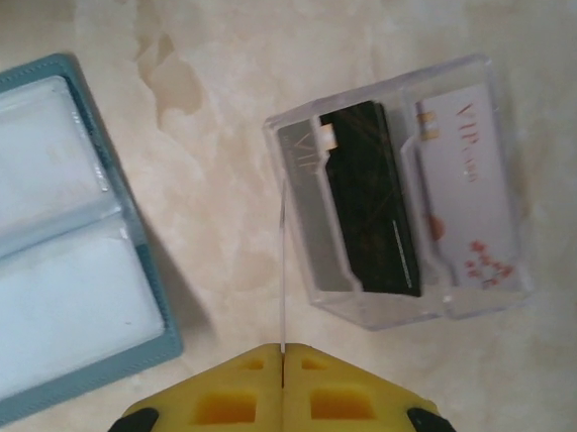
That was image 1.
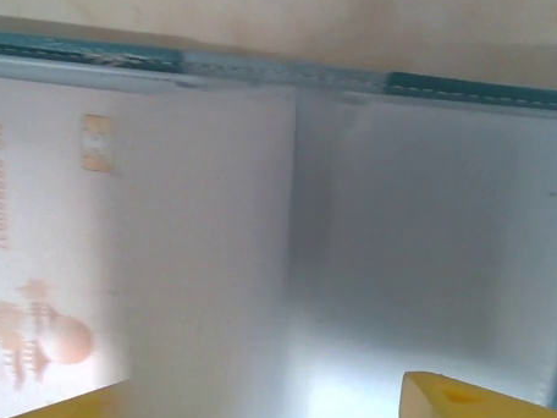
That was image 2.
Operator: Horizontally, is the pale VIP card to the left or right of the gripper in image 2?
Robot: Left
